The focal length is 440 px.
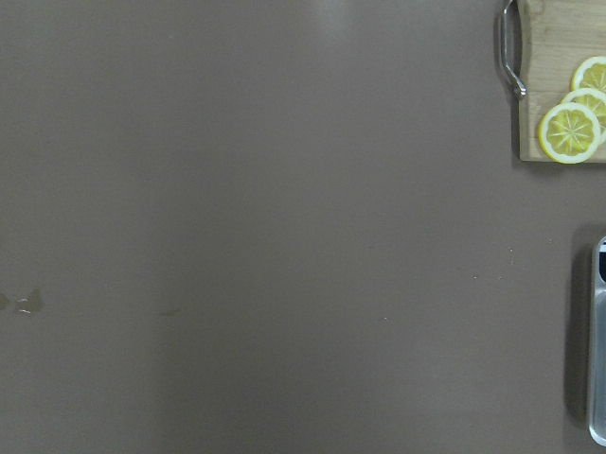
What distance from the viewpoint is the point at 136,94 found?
1.332 feet

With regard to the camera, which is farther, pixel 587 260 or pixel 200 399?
pixel 587 260

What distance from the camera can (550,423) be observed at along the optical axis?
0.435 meters

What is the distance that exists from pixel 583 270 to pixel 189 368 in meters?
0.396

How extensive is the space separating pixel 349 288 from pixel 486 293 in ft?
0.443

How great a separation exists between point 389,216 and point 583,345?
0.773 ft

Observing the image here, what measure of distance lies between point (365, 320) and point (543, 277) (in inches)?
7.20

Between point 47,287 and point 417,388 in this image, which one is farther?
point 417,388

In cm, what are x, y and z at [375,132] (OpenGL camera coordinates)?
(6.9, 9.3, -42.5)

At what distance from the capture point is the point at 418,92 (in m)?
0.428

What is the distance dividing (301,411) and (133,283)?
19.8cm

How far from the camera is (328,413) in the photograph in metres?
0.417

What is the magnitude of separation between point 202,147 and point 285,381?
0.766 ft

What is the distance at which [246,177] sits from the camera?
0.414 m

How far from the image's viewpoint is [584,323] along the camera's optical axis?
438mm

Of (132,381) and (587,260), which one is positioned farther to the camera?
(587,260)

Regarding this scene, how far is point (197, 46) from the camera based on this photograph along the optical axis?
0.411 m

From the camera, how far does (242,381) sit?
411 mm

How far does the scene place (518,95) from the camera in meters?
0.426

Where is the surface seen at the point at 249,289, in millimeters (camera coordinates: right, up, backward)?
(-51, -57, -413)

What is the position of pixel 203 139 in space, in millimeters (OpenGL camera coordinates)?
(-94, 84, -411)
